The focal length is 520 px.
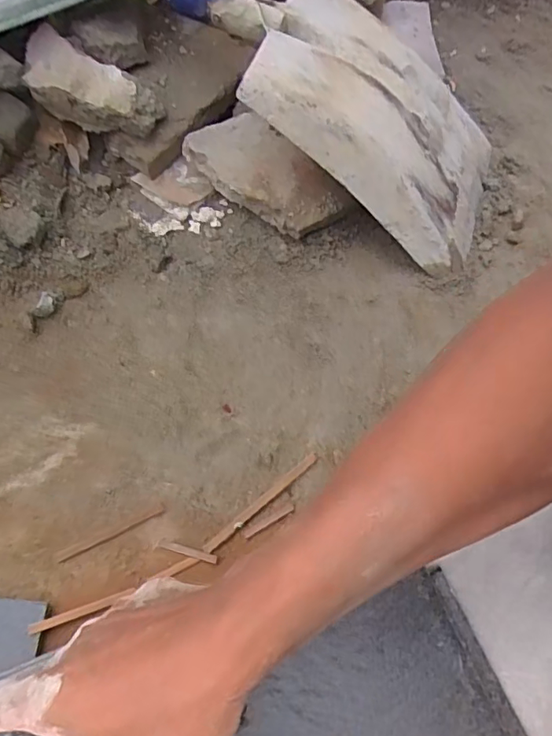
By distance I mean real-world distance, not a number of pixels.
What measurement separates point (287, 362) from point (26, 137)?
1.291 ft

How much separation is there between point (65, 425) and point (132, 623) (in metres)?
0.287

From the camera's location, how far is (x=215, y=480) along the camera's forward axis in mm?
472

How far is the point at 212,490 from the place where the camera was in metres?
0.470

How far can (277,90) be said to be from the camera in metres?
0.469

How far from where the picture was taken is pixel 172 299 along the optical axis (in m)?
0.541

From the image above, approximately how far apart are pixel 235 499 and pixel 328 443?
0.322 feet

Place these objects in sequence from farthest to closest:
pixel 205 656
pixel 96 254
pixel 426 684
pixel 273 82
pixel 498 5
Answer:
pixel 498 5 → pixel 96 254 → pixel 273 82 → pixel 426 684 → pixel 205 656

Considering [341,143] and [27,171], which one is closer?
[341,143]

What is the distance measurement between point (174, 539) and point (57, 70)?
1.575 ft

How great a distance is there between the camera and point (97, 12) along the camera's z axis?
0.555 meters

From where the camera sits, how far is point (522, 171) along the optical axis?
0.653 metres

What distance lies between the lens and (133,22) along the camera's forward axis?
1.800 ft

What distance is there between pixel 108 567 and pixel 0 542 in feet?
0.318

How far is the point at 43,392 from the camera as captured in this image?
0.504 meters

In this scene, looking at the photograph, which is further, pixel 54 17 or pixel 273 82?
pixel 54 17

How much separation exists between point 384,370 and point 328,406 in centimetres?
6.7

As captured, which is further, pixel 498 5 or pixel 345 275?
pixel 498 5

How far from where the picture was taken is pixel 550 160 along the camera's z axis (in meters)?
0.668

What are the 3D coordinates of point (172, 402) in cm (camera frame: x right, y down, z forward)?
(-10.0, 3.4, 50.3)

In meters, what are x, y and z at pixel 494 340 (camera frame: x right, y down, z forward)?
(0.093, -0.012, 0.222)

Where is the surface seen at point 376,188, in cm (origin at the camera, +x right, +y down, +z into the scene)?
(9.8, -17.6, 51.1)

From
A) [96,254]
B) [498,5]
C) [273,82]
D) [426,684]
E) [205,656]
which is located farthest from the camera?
[498,5]
